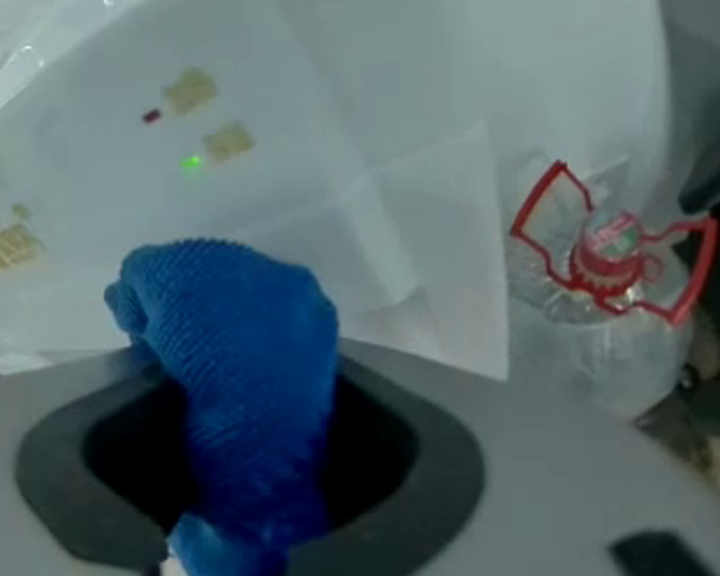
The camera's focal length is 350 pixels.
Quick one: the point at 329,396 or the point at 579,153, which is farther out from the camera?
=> The point at 579,153.
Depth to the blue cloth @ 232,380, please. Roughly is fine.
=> 75 millimetres.
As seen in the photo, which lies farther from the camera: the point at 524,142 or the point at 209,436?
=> The point at 524,142.
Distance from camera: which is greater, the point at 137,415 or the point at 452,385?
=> The point at 452,385.
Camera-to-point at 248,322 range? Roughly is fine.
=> 77 millimetres.
